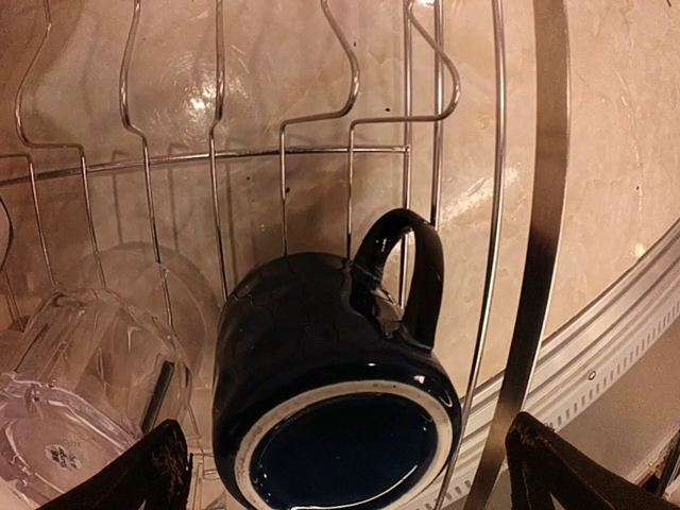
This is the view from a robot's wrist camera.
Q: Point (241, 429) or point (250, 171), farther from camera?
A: point (250, 171)
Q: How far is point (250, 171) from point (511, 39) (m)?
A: 0.174 metres
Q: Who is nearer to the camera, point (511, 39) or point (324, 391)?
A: point (324, 391)
